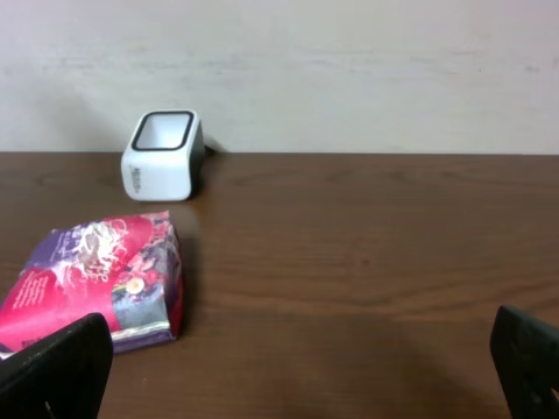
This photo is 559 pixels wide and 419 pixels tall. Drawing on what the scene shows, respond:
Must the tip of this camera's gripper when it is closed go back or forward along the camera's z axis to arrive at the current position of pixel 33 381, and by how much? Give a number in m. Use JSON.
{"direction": "back", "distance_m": 0.025}

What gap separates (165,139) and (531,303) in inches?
17.44

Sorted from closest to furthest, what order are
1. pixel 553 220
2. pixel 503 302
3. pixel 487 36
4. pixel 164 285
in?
pixel 164 285 < pixel 503 302 < pixel 553 220 < pixel 487 36

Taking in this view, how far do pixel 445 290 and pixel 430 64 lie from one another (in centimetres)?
33.5

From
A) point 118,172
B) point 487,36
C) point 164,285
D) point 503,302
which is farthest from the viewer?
point 118,172

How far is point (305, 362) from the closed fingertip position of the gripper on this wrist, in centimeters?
20.2

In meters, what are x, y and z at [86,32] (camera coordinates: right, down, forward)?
(-0.281, -0.259, 0.558)

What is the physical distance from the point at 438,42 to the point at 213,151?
1.223 feet

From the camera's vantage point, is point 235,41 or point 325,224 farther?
point 235,41

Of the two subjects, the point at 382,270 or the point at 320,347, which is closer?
the point at 320,347

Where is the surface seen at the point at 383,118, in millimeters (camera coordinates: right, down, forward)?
(157, -138, 562)

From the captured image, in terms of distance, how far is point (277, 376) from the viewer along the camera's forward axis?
271mm

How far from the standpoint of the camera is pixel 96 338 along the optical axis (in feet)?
0.29

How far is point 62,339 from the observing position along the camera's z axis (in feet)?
0.27

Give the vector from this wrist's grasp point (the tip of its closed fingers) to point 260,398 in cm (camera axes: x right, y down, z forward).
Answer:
(-1.7, 9.5, 16.3)

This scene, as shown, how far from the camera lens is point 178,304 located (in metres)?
0.30

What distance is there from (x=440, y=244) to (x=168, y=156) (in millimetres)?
332

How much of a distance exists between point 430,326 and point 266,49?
1.388ft

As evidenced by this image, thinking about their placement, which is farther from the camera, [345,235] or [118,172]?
[118,172]

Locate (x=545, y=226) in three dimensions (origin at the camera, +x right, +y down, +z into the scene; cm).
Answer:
(29.4, 1.9, 40.3)

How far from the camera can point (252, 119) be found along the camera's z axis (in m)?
0.59

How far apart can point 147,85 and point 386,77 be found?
0.36 m

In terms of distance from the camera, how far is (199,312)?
0.33 meters

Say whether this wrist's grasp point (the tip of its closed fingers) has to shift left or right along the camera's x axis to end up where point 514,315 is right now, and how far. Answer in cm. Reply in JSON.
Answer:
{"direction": "right", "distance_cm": 5.1}

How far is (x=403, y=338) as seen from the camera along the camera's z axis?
0.29 metres

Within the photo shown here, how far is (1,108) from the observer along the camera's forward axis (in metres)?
0.64

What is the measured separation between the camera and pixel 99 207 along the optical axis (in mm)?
496
